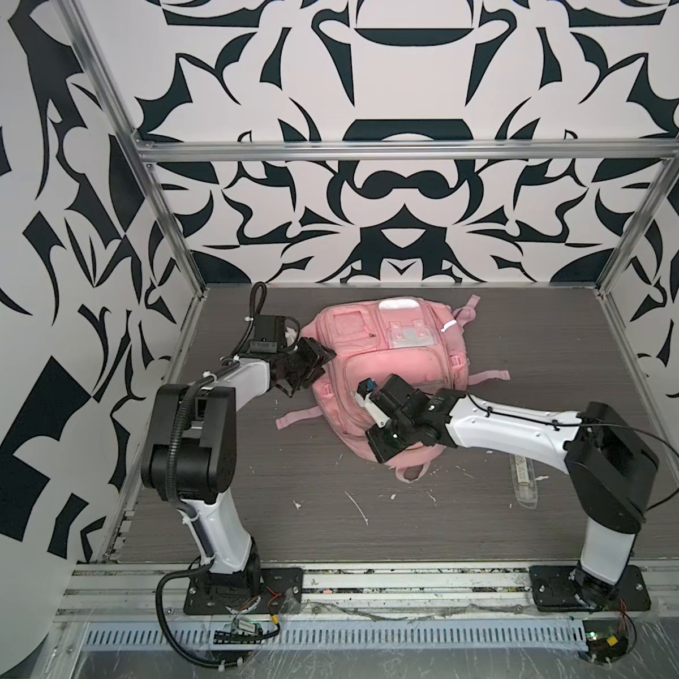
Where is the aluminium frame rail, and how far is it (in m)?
(103, 592), 0.766 m
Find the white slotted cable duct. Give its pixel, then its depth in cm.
(196, 637), 71.3 cm
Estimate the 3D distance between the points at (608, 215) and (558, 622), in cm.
92.8
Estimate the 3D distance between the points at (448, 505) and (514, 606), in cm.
19.8
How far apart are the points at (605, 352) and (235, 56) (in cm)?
109.7
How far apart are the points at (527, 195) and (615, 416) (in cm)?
72.6
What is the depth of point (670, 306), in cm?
101.7
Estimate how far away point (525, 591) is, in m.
0.767
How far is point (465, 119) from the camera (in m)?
0.923
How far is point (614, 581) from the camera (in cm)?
62.5
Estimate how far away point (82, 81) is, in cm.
81.5
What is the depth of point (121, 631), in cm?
71.6
